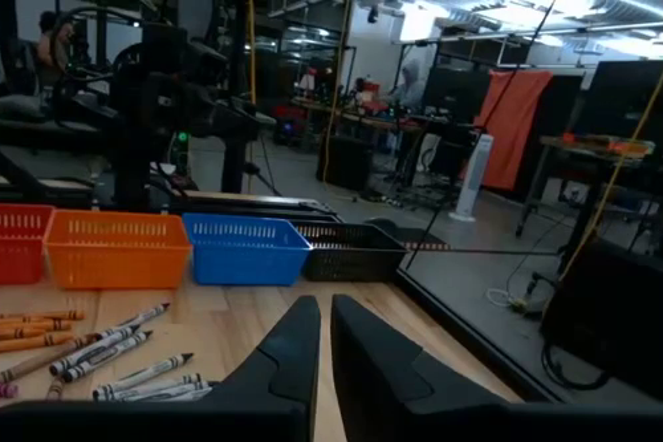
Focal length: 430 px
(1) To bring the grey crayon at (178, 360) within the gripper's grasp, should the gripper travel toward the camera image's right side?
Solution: no
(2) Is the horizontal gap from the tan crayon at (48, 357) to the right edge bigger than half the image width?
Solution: yes
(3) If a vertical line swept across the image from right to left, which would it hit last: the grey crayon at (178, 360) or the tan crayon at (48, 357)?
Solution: the tan crayon
